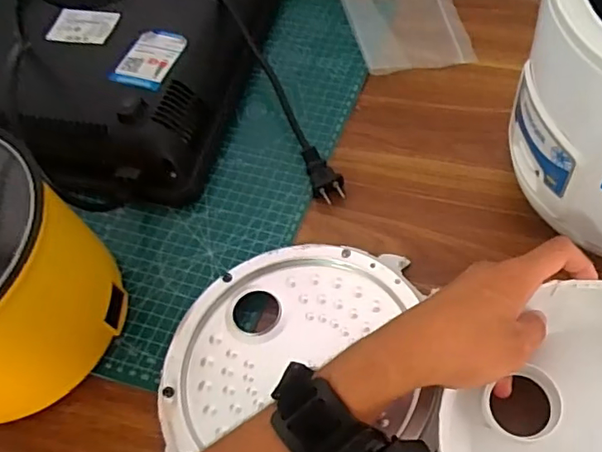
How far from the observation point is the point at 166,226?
1.548 feet

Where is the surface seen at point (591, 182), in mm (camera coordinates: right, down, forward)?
(187, -29, 318)

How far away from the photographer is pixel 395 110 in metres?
0.508

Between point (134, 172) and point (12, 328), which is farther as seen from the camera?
point (134, 172)

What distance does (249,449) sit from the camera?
11.21 inches

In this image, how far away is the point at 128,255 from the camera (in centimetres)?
46.4

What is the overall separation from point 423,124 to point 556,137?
182mm

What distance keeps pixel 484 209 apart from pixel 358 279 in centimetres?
12.3

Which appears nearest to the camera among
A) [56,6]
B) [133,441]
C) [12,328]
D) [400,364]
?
[400,364]

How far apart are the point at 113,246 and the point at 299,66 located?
9.39 inches

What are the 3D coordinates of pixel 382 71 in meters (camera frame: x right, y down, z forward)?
(0.083, -0.147, 0.522)

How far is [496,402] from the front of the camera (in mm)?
311

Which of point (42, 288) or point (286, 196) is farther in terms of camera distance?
point (286, 196)

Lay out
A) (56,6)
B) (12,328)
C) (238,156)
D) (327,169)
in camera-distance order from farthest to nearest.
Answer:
(56,6)
(238,156)
(327,169)
(12,328)

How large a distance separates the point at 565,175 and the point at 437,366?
0.156 m

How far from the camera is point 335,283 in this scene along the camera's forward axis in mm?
404

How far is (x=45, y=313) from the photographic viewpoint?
0.340 metres

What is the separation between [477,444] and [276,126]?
33.1 cm

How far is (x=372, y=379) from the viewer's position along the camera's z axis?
270 millimetres

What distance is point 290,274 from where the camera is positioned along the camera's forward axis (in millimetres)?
410

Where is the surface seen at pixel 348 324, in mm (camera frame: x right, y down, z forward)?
(36, 71, 383)

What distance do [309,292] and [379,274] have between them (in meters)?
0.054

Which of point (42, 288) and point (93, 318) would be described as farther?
point (93, 318)
